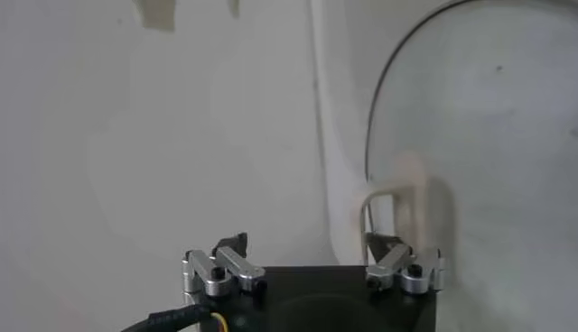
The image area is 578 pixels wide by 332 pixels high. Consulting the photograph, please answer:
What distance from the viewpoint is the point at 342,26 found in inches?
14.60

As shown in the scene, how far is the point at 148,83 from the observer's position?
0.527 m

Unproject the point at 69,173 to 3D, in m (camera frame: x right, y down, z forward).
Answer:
(-0.409, 0.005, 0.551)

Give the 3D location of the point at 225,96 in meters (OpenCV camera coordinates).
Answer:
(-0.118, -0.138, 0.550)

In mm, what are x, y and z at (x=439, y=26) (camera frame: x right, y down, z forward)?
(95, -92, 188)

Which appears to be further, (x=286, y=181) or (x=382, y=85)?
(x=286, y=181)

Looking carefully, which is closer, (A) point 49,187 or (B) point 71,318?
(A) point 49,187

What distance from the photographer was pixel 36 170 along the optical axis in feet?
1.774

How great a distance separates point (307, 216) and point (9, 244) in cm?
58.2

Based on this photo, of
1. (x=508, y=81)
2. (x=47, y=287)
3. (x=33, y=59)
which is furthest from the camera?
(x=47, y=287)

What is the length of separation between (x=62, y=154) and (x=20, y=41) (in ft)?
0.628

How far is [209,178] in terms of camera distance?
1.923ft

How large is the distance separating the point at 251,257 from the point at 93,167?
14.02 inches

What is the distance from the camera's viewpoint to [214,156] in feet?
1.892

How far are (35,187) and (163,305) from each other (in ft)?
1.126

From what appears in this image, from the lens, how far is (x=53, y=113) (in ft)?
1.704

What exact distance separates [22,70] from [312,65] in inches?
19.42

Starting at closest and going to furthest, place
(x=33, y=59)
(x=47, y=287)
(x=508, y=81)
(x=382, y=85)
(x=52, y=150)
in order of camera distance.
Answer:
(x=508, y=81) < (x=382, y=85) < (x=33, y=59) < (x=52, y=150) < (x=47, y=287)

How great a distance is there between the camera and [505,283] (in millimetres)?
164

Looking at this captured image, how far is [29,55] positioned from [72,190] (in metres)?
0.240

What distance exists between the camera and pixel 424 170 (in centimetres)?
22.9

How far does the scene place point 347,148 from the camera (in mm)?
427
